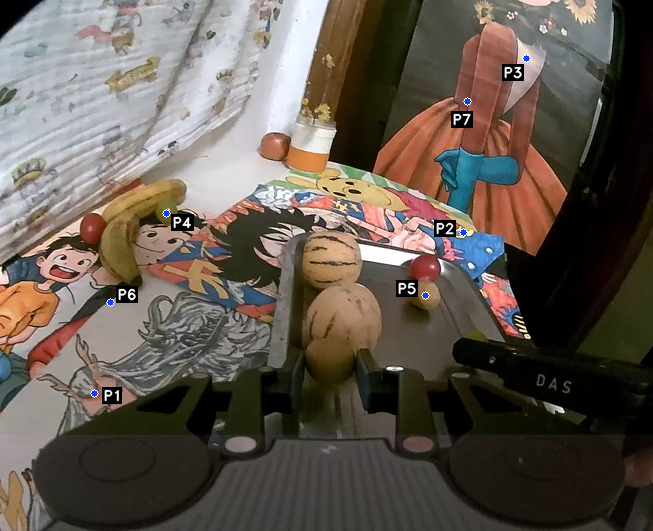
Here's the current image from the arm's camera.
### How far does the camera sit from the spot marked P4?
The spot marked P4 sits about 284 mm away.

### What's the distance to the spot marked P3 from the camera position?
Its depth is about 526 mm.

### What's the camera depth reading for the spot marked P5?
About 262 mm from the camera.

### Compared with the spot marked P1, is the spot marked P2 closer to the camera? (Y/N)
N

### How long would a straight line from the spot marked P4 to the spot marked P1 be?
Estimated: 214 mm.

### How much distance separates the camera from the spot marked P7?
655 mm, roughly.

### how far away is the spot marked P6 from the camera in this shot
Close to 181 mm.

